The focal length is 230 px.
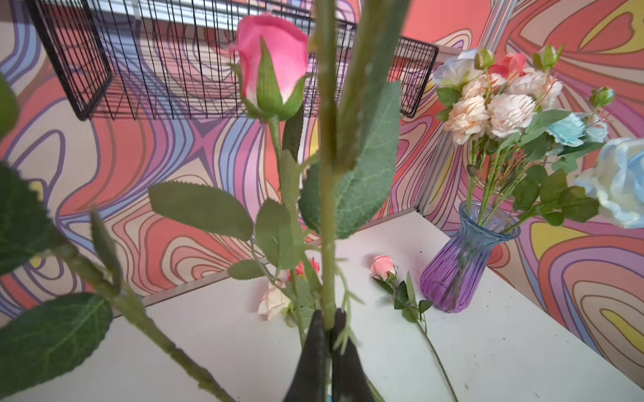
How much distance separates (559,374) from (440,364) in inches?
9.27

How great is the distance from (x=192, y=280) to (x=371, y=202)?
0.548 m

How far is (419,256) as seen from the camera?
2.055 ft

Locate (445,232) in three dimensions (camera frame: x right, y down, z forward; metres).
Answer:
(0.428, 0.117, 0.797)

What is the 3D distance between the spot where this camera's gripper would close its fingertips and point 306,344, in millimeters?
20

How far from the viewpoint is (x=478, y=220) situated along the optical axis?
409 mm

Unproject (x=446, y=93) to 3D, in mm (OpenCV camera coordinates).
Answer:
(239, -189, 438)

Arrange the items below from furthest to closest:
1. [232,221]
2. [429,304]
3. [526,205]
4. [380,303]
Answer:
[380,303]
[429,304]
[526,205]
[232,221]

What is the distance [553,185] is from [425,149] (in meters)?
0.444

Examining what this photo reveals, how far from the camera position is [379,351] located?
0.418 metres

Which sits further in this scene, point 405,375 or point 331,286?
point 405,375

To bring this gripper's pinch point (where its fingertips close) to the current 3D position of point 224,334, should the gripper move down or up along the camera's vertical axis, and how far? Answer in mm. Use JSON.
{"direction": "down", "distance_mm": 183}

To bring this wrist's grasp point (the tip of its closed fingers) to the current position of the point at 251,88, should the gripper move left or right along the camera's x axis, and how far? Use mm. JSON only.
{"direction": "left", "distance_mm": 44}

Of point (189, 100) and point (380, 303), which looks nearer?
point (189, 100)

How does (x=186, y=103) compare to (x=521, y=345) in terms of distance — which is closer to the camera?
(x=186, y=103)

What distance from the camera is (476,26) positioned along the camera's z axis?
55.4cm

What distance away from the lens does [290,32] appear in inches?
5.53

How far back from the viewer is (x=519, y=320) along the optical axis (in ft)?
1.662

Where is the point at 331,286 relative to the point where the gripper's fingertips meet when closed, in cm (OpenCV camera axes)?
(0.3, -2.2, -1.5)

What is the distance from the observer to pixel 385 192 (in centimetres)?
8.5

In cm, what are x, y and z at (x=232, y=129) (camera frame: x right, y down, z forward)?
(-16.3, -11.3, 40.0)

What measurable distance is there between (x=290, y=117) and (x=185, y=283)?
496 mm

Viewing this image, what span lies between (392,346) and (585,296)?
0.482 m

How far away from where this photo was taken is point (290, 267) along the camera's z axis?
0.144 m

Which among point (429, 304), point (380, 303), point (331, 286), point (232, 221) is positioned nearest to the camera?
point (331, 286)

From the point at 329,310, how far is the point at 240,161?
15.83 inches

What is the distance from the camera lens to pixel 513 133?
1.147 ft
